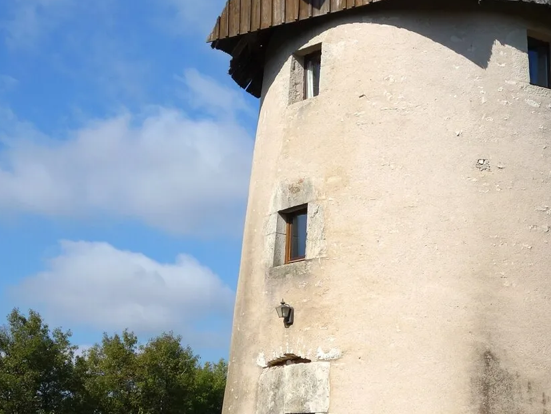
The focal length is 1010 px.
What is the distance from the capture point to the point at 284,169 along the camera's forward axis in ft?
50.4

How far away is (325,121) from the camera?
48.8 ft

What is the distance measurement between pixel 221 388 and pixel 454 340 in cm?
3836

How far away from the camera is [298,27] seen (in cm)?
1583

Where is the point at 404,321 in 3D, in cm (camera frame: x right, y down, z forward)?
(172, 152, 1339)

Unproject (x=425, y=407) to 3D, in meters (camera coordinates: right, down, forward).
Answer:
(1.96, 2.61, 13.04)

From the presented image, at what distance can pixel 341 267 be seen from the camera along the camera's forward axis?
1403cm

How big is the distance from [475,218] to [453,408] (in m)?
2.60

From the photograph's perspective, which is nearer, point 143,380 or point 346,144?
point 346,144

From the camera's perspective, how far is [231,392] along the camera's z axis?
1554cm

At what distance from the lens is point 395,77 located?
47.2 feet

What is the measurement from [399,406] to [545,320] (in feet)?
7.78

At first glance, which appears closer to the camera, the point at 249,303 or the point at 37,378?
the point at 249,303

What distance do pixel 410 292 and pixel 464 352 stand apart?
1077mm

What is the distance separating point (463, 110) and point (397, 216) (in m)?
1.80

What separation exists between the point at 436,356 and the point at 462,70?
13.5ft

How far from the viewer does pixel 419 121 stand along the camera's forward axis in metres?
14.1

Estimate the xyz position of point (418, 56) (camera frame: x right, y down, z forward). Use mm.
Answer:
(2052, -2155, 14396)

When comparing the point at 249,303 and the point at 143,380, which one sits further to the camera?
the point at 143,380

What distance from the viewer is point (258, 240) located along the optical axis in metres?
15.7

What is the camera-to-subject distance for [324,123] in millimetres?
14880
